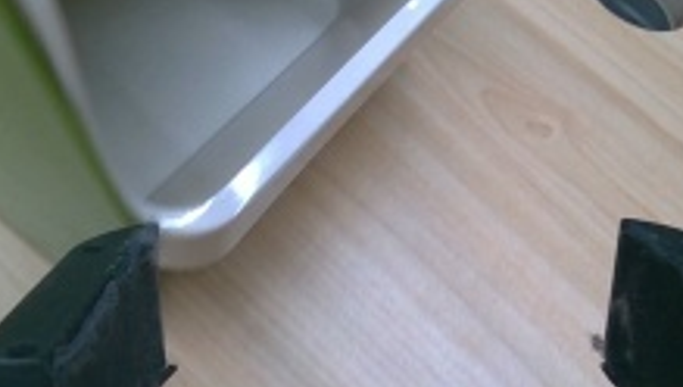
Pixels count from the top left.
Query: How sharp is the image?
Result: The image is somewhat blurry and low in detail.
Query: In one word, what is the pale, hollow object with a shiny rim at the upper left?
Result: Container
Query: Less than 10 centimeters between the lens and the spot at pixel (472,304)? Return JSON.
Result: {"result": false}
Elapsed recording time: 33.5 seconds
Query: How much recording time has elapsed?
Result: 33.5 seconds
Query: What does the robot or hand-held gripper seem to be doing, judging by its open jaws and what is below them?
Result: Hovering near an open container
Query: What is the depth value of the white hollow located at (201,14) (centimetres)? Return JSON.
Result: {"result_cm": 24.6}
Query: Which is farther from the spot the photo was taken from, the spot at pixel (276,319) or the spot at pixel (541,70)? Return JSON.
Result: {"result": "spot at pixel (541,70)"}
